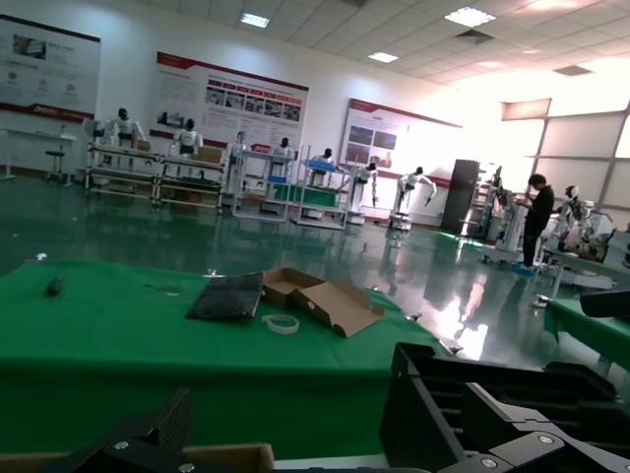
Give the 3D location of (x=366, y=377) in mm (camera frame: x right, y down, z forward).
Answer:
(125, 330, 889)

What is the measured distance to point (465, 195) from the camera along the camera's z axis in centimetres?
828.0

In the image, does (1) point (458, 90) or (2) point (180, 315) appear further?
(1) point (458, 90)

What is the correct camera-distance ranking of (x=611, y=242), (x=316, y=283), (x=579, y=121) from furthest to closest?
(x=579, y=121) > (x=611, y=242) > (x=316, y=283)

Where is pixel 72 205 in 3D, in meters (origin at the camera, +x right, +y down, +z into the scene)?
(-3.432, -0.419, 5.472)

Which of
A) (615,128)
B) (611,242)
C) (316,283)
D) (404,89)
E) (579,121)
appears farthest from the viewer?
(404,89)

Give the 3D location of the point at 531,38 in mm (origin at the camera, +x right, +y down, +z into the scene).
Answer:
(3462, -3099, 6048)

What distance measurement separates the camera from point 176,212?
20.550 feet

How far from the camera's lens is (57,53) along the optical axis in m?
6.713

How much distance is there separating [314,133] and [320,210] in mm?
1828

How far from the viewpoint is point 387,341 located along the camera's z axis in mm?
1052

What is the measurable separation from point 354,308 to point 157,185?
20.307ft

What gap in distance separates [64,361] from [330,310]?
2.096 ft

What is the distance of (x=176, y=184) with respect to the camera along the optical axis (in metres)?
6.692

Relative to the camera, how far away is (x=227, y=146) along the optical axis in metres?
7.773

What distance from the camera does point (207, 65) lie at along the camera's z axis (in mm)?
7441

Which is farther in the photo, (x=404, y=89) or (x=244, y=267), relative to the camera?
(x=404, y=89)

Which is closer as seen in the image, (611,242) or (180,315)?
(180,315)

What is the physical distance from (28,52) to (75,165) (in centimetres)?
198.3

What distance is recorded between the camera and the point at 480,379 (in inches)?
22.99

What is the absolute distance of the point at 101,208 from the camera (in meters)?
5.669

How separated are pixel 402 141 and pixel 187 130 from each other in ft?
14.865

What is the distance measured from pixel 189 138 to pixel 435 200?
543.3cm
